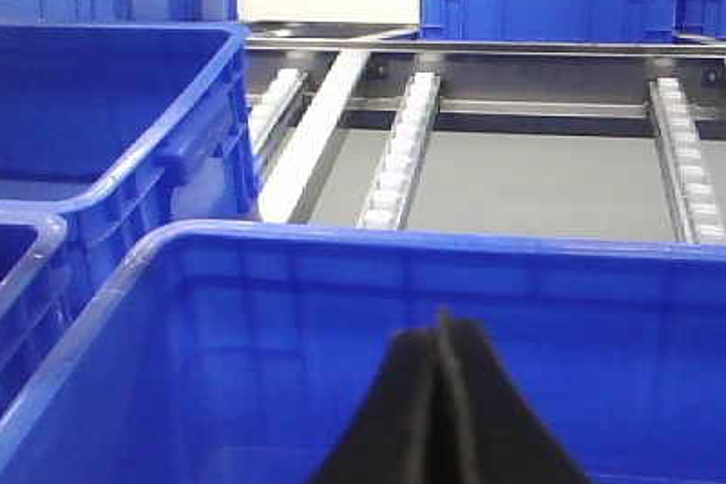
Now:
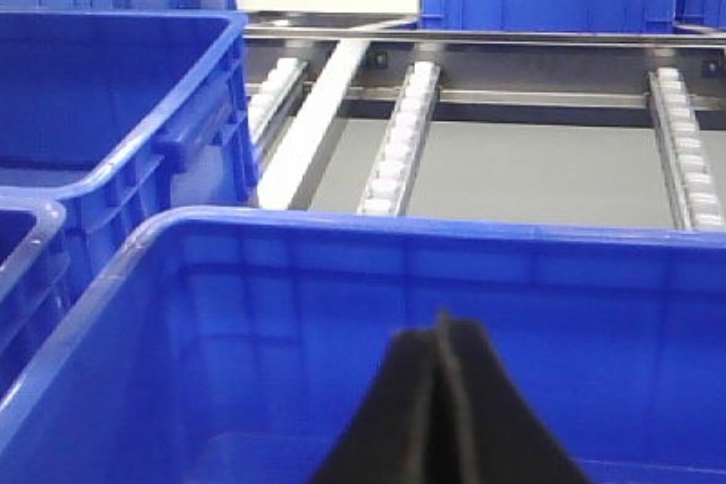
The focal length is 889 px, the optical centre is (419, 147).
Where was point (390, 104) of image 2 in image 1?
[390, 114]
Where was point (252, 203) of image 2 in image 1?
[253, 217]
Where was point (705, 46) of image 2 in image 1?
[704, 56]
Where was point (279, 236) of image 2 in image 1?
[280, 250]
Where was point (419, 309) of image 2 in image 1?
[419, 322]
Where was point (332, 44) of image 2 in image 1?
[332, 55]
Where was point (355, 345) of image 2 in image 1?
[356, 358]
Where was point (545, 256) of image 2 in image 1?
[546, 269]
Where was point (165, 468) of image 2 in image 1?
[166, 482]
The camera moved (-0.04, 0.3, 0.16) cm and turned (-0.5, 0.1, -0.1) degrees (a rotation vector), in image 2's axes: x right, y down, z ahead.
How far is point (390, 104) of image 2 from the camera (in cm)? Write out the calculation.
In image 1: (390, 114)
Lens distortion: small
Corrected for the turn = (390, 114) rotated by (0.5, -0.1, 0.1) degrees = (389, 106)
Parallax in y = 106 - 104 = 2 px, too small to triangulate
Estimated depth ≈ 112.6 cm
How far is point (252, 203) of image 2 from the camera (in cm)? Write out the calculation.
In image 1: (253, 217)
Lens distortion: small
Corrected for the turn = (253, 217) rotated by (0.5, -0.1, 0.1) degrees = (251, 209)
Parallax in y = 209 - 203 = 6 px, too small to triangulate
Estimated depth ≈ 79.3 cm
